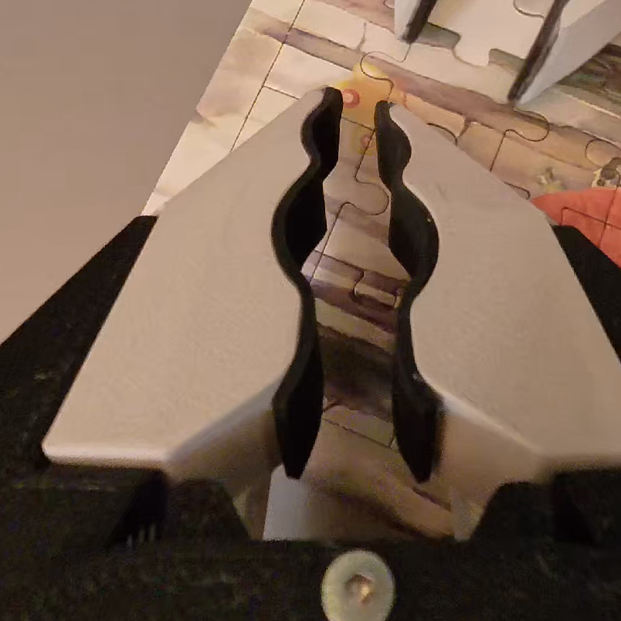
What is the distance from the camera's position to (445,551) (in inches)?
2.28

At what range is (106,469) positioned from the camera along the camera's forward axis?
0.071 meters

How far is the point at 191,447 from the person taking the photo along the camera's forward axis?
0.233 ft

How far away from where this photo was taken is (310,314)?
0.083 m

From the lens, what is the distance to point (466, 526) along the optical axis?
0.143m

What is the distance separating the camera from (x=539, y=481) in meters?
0.067
